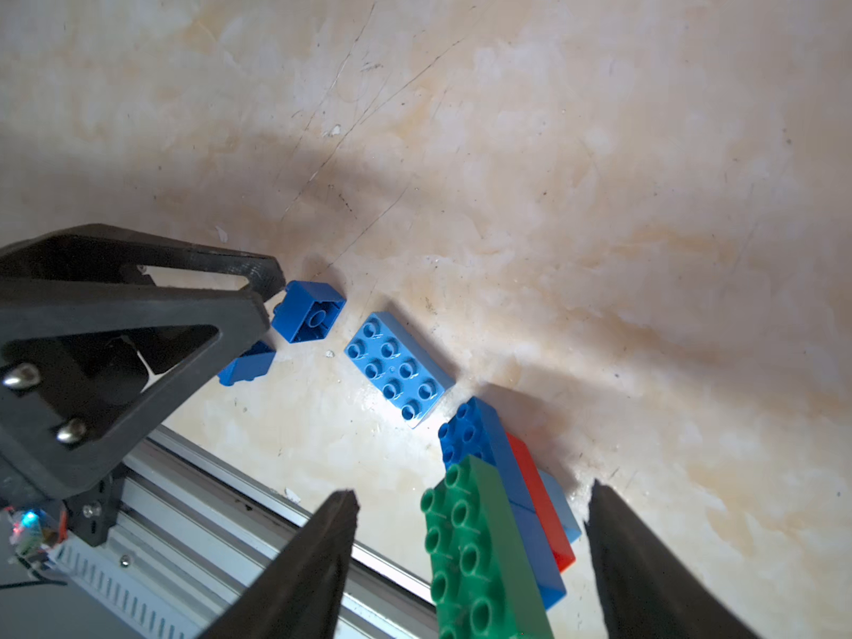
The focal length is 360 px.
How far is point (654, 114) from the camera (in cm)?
19.2
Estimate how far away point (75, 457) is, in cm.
11.7
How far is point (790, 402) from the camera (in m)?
0.176
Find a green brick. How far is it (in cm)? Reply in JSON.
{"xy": [486, 597], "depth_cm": 11.6}
